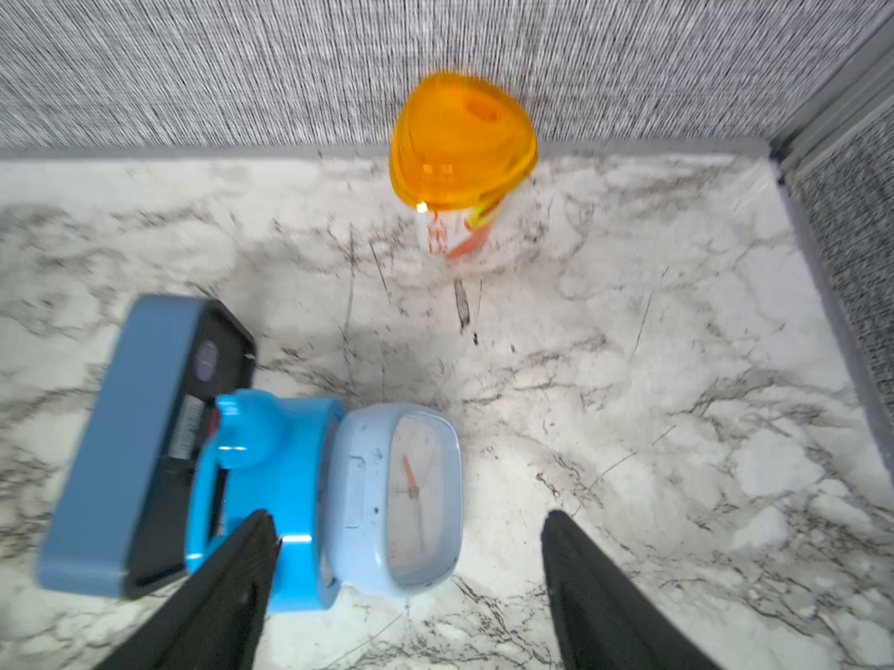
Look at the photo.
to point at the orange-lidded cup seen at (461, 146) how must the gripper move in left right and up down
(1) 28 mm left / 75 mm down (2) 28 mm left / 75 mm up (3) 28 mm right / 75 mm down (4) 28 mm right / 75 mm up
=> 4
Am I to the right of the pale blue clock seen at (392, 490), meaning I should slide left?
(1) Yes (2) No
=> 1
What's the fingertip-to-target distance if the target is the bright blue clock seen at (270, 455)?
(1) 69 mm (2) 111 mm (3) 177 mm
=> 2
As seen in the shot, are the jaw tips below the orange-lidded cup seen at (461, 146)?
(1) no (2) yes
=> 2
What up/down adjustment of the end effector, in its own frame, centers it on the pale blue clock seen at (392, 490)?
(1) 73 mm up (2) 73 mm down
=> 2
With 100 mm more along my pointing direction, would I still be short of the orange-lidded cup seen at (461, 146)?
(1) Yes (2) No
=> 1
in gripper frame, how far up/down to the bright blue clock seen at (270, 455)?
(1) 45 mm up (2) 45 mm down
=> 2
